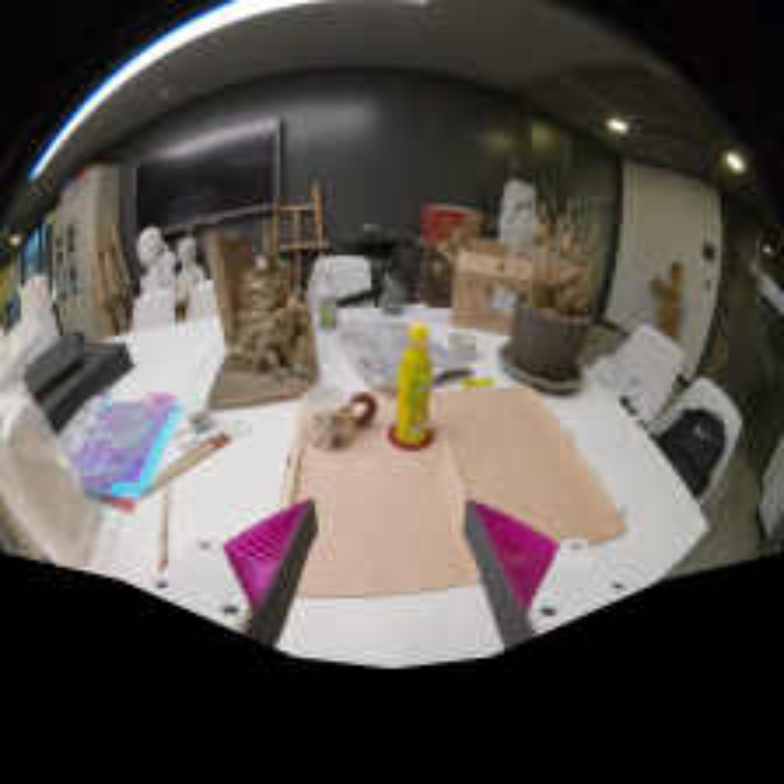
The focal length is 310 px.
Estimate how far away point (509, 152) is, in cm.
204.0
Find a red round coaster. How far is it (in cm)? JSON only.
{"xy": [390, 435], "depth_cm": 59.2}
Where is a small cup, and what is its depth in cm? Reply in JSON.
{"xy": [334, 425], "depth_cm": 52.4}
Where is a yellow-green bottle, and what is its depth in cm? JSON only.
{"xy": [414, 376], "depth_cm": 48.8}
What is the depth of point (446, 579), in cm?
35.0
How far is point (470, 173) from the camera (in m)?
2.147
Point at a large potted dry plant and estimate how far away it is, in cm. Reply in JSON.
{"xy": [551, 323], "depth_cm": 65.9}
